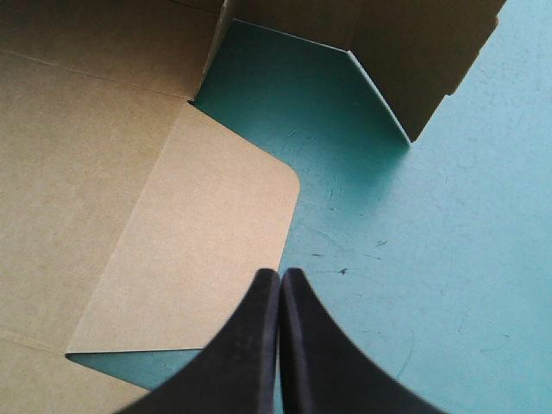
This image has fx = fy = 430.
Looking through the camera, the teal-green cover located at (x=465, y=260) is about 27.6 centimeters away.
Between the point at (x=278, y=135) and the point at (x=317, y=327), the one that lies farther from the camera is the point at (x=278, y=135).
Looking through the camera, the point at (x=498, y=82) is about 35.2 centimeters away.
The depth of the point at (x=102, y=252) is 25.2 centimeters.
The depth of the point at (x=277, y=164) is 29.3 centimeters.
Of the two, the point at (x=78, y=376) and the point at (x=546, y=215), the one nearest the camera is the point at (x=78, y=376).
